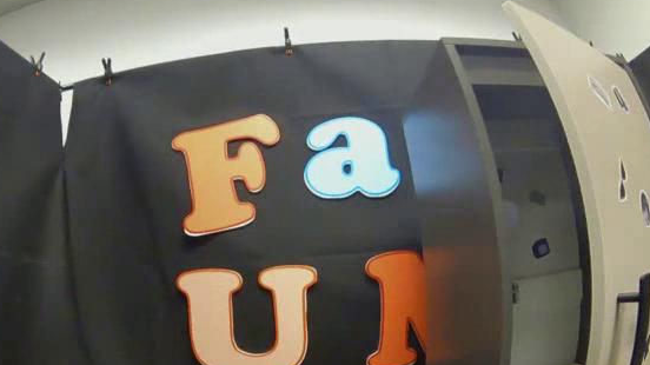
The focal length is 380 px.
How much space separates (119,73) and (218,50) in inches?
12.46

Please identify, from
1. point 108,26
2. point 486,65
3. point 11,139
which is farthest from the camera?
point 108,26

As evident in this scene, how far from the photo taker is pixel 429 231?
684 millimetres

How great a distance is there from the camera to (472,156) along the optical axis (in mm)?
466

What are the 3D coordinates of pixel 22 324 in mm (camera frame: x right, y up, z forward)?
(-578, -312, 509)

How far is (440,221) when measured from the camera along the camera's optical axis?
2.024 feet

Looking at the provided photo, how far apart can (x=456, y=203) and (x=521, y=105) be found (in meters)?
0.28

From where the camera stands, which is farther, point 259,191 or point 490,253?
point 259,191

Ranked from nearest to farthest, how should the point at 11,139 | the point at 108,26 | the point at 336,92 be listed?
1. the point at 11,139
2. the point at 336,92
3. the point at 108,26

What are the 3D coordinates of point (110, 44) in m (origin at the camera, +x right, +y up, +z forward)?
(-0.911, 0.751, 1.397)

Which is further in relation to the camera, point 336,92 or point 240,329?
point 336,92

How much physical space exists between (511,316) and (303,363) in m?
0.54

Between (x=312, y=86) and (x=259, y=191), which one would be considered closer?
(x=259, y=191)

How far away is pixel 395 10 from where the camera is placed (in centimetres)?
158.1

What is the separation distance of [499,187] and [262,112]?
2.301 feet

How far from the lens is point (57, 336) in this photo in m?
0.60

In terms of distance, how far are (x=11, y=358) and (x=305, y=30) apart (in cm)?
125.9

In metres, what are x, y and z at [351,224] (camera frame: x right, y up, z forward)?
(0.063, -0.107, 0.865)

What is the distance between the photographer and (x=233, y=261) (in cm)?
82.1

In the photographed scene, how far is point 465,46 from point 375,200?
0.49m

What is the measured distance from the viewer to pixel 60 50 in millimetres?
1373

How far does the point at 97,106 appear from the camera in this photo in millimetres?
918

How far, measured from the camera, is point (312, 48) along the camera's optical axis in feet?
3.53
